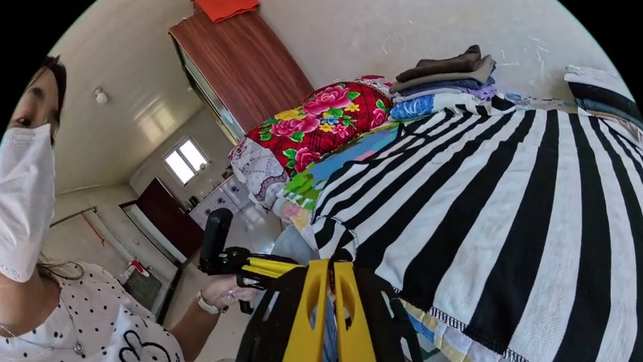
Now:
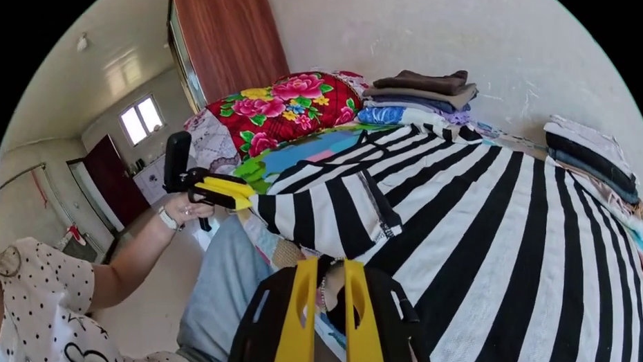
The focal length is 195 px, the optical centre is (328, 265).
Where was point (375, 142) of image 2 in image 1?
[414, 132]
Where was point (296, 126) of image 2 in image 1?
[334, 136]
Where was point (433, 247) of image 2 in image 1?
[498, 205]
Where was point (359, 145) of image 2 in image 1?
[399, 138]
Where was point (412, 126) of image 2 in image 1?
[445, 110]
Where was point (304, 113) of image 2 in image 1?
[339, 122]
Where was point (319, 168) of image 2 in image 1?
[366, 165]
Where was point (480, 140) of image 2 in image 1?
[514, 107]
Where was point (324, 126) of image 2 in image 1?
[361, 131]
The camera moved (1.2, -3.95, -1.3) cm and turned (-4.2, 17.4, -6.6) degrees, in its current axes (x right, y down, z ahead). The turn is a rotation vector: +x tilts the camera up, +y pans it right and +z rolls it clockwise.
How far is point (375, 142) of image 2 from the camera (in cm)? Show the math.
In image 1: (414, 132)
Lens distortion: too large to triangulate
Depth by eye ≈ 56.7 cm
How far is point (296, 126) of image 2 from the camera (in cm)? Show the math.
In image 1: (334, 136)
Lens distortion: too large to triangulate
Depth by eye ≈ 77.6 cm
